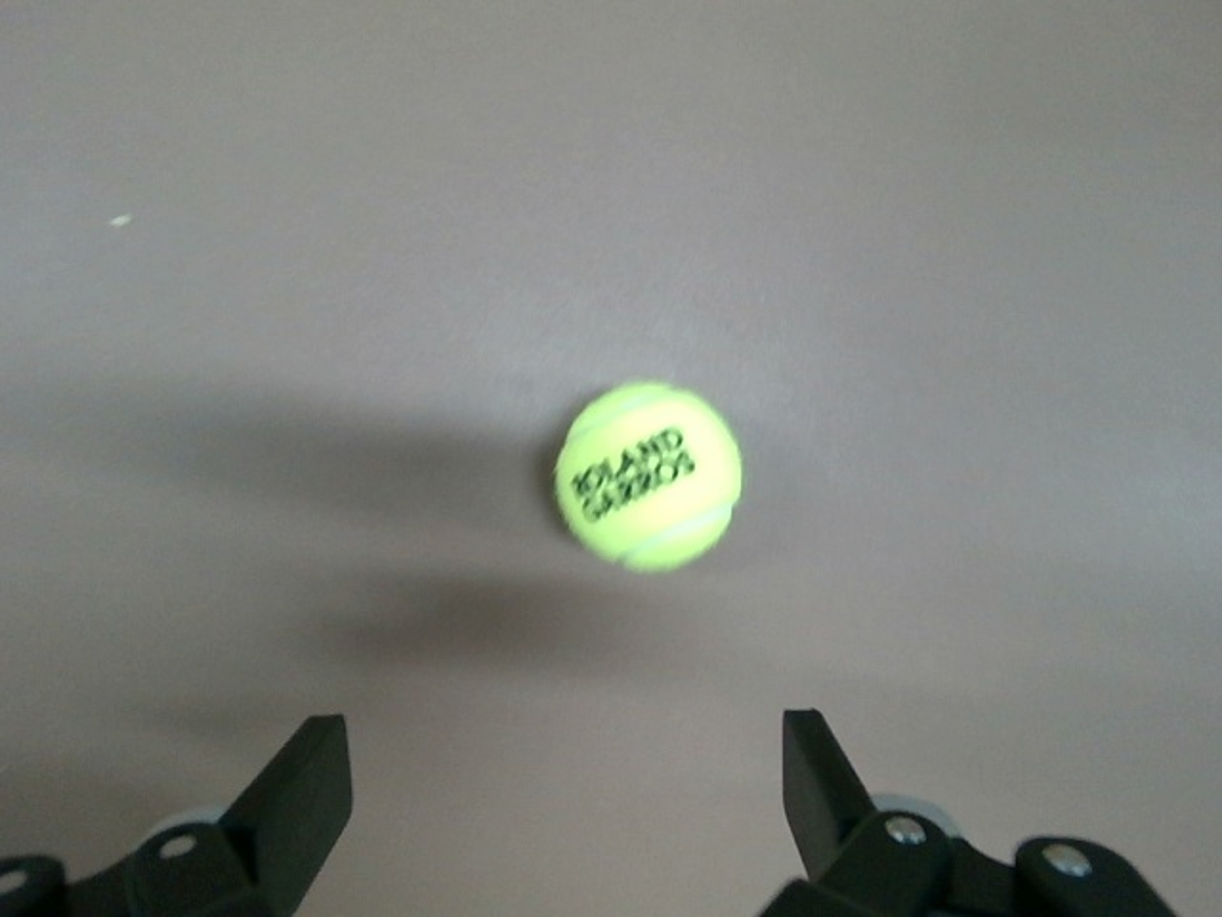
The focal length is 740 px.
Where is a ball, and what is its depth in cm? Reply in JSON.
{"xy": [648, 476], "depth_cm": 25.1}
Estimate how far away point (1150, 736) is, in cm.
34.2
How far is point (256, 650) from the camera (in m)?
0.291
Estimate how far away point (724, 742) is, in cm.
31.7
